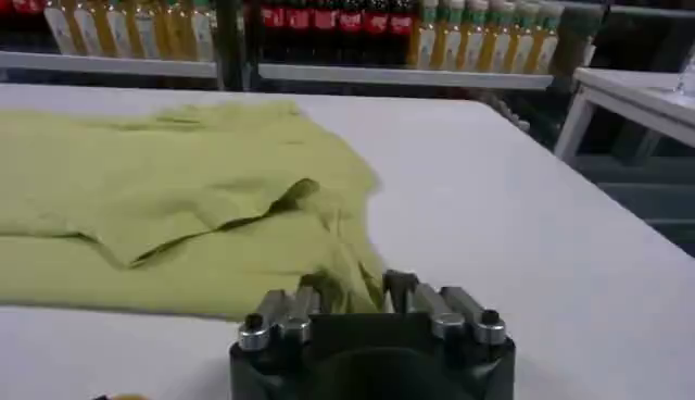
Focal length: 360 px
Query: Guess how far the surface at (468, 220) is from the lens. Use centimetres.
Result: 31.2
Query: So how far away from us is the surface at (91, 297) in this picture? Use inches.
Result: 8.1
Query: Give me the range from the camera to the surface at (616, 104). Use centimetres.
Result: 85.5
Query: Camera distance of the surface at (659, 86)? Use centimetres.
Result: 85.2
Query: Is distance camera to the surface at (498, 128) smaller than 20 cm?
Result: No.
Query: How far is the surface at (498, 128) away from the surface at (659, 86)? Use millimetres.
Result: 651
